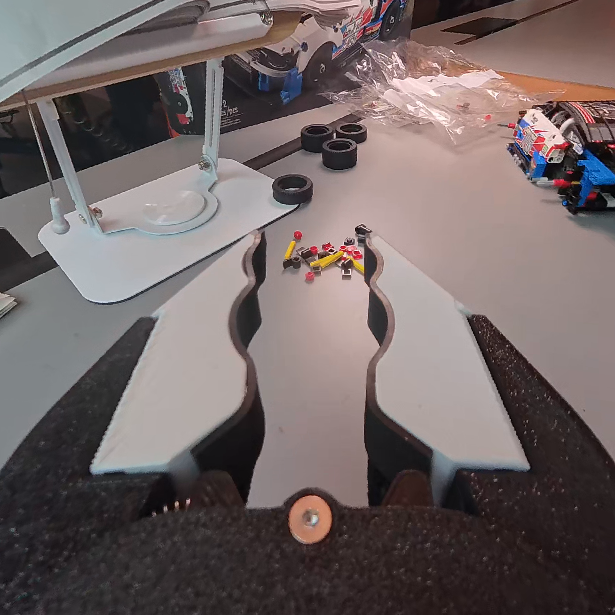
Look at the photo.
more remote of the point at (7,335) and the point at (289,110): the point at (289,110)
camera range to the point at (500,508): 5.8 centimetres
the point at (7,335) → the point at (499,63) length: 80.5 centimetres
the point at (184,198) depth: 38.9 centimetres
